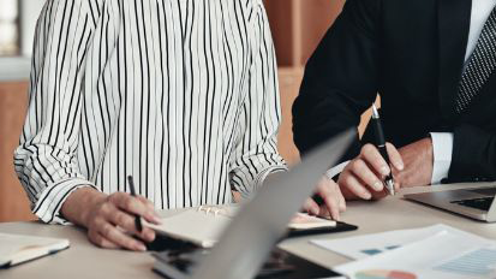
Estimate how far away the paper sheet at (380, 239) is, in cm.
144.8
